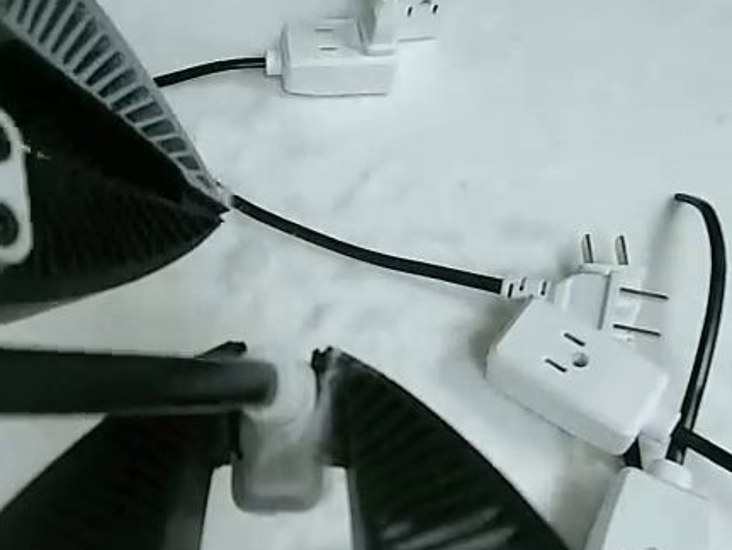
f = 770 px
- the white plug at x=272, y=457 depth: 4.7in
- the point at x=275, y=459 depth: 4.7in
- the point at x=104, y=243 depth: 4.2in
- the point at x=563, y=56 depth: 14.0in
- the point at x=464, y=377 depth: 10.5in
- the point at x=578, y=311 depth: 10.5in
